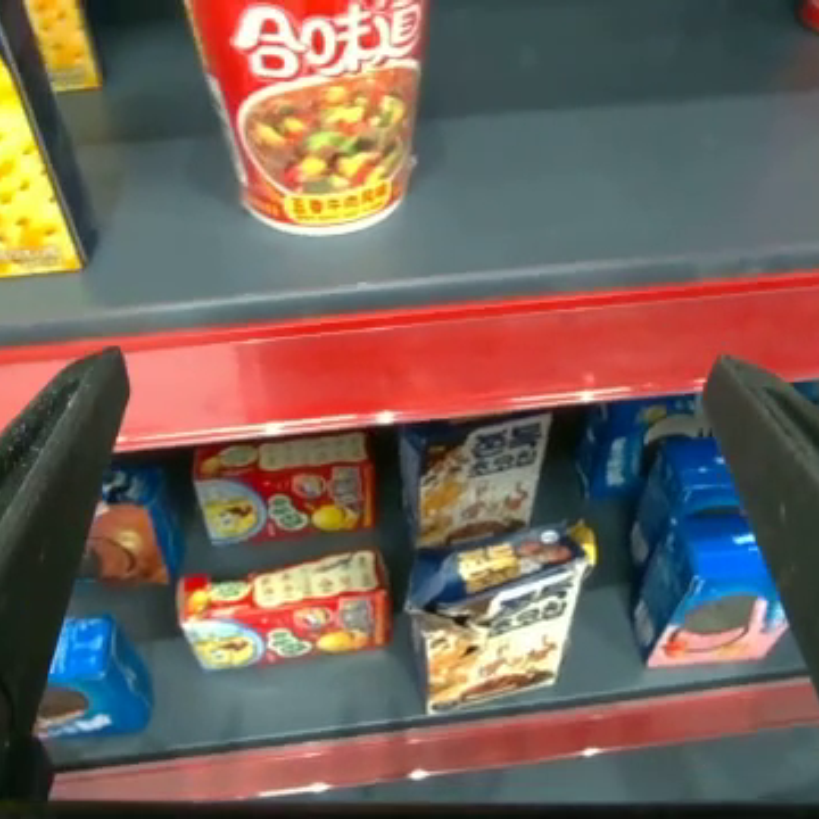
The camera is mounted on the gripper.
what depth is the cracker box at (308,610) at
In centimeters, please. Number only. 54.1
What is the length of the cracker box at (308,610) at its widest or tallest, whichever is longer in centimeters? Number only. 14.9
